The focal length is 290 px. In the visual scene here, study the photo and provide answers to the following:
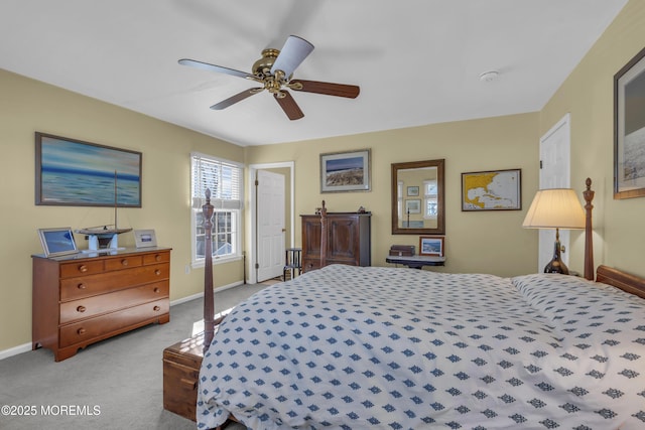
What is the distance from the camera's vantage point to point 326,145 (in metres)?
4.81

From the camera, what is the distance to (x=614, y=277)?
1.72 metres

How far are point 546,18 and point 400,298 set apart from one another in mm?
2032

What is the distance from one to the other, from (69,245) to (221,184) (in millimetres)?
2334

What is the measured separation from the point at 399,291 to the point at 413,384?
0.79m

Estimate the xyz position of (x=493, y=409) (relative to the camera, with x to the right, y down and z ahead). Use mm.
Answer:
(646, 735, 1114)

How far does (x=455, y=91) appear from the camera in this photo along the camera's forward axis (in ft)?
9.95

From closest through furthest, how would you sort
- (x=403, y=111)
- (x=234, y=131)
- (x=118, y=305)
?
(x=118, y=305) < (x=403, y=111) < (x=234, y=131)

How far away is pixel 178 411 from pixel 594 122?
136 inches

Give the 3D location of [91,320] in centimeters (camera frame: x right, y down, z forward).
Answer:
(-214, 98, 273)

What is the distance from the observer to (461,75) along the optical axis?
2.67m

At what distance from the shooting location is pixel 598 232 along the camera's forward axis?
208cm

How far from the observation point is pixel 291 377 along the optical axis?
1.41 metres

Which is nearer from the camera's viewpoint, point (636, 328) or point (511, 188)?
point (636, 328)

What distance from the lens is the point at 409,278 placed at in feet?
7.70

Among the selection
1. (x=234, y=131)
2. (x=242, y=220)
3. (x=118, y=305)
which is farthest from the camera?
(x=242, y=220)

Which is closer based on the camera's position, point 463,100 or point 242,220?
point 463,100

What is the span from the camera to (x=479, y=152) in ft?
12.7

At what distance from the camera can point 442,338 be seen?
1.25m

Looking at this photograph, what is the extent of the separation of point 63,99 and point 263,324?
3201 millimetres

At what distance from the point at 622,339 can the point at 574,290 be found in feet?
1.59

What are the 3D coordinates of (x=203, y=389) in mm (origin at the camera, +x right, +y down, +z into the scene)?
(-641, 935, 1581)
